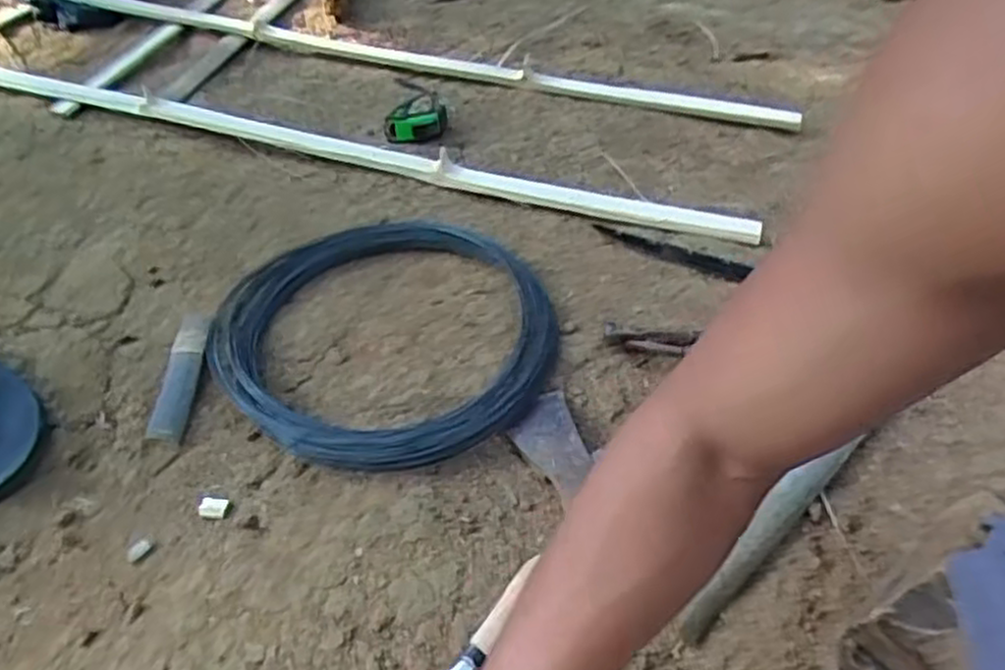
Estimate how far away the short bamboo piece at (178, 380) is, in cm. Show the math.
Opposite edges: (201, 314), (162, 441)
Physical span ~ 13.0 cm
Apparent span = sqrt((201 - 162)**2 + (441 - 314)**2) = 133 px
Focal length ~ 770 px
Distance = focal length * physical span / apparent span = 770 * 13.0 / 133 = 75.3 cm
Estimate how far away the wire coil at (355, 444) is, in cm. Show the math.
Opposite edges: (206, 346), (560, 346)
Physical span ~ 35.1 cm
Apparent span = 560 - 206 = 354 px
Distance = focal length * physical span / apparent span = 770 * 35.1 / 354 = 76.3 cm
